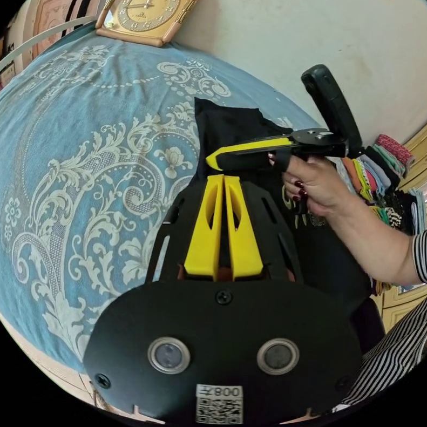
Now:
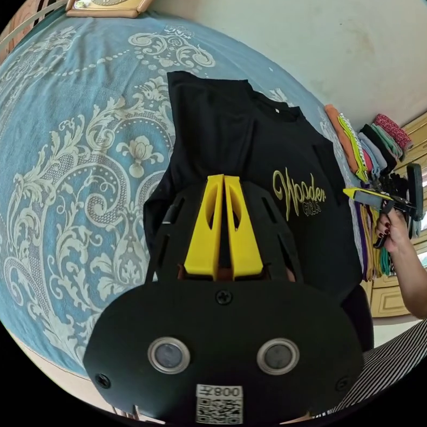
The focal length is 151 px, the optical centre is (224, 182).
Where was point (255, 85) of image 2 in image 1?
[264, 113]
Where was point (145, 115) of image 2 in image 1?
[177, 131]
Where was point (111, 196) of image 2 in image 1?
[148, 190]
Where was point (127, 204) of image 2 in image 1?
[161, 199]
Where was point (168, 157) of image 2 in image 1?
[196, 166]
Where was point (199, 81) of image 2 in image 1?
[219, 108]
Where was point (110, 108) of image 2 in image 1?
[148, 121]
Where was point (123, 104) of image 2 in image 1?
[159, 120]
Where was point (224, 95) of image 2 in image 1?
[239, 121]
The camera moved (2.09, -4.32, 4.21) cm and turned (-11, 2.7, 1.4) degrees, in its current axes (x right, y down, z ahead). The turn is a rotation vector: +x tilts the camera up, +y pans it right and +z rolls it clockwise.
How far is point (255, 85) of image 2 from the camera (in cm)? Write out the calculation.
Match in image 1: (264, 113)
Lens distortion: too large to triangulate
Estimated depth ≈ 43.8 cm
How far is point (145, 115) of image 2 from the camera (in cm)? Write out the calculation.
Match in image 1: (177, 131)
Lens distortion: too large to triangulate
Estimated depth ≈ 22.4 cm
